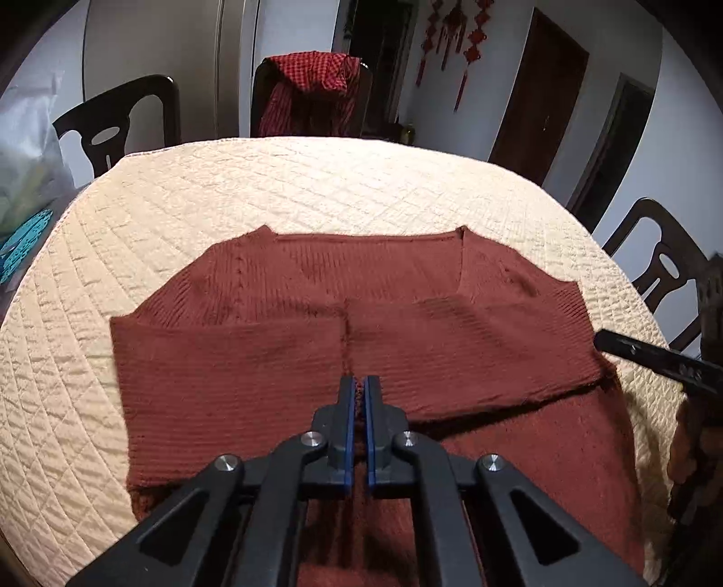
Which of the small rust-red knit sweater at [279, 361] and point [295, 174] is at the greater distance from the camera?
Point [295, 174]

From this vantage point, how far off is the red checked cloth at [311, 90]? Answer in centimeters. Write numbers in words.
Sixty-three centimetres

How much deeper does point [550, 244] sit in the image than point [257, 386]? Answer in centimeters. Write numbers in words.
Eighteen centimetres

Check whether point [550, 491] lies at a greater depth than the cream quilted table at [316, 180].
No

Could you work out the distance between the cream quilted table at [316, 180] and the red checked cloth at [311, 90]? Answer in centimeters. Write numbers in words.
Sixty centimetres

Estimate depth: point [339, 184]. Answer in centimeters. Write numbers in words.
Thirty centimetres

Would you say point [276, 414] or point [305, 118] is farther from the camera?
Point [305, 118]

